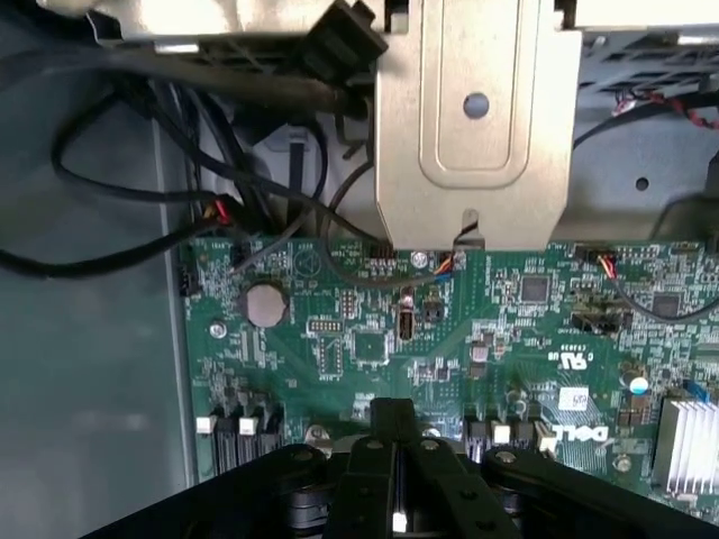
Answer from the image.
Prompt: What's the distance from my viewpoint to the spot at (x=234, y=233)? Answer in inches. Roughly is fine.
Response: 7in from the camera.

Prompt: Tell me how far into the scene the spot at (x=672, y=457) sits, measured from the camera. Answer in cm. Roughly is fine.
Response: About 20cm from the camera.

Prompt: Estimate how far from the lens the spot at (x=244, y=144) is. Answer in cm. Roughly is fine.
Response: I'd say 21cm.

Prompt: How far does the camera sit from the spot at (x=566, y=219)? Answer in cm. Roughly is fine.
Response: 20cm or so.

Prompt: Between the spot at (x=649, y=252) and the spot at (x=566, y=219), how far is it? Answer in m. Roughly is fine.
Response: Roughly 0.04m in a straight line.

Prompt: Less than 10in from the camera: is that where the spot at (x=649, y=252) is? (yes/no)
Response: Yes

